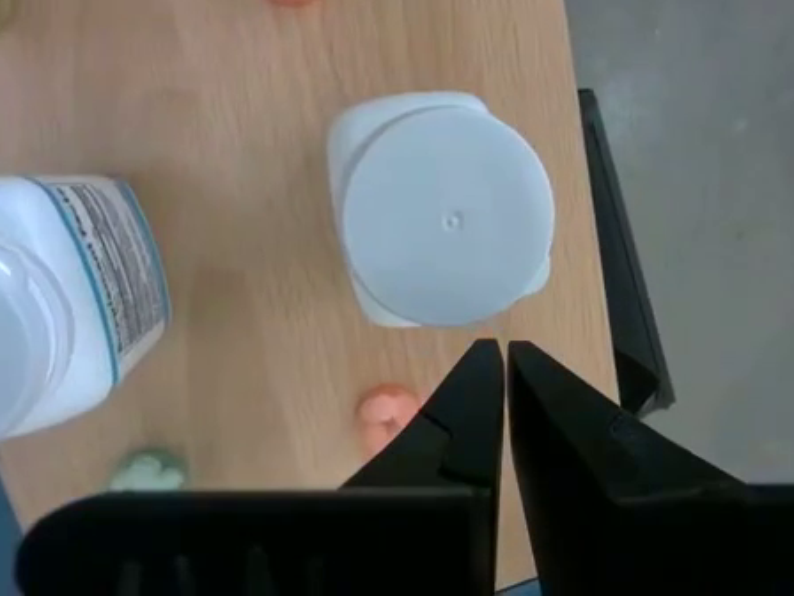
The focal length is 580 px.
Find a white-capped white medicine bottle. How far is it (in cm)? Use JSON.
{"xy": [443, 210], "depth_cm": 10.5}
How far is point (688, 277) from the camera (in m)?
1.381
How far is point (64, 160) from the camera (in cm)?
15.7
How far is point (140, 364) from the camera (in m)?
0.170
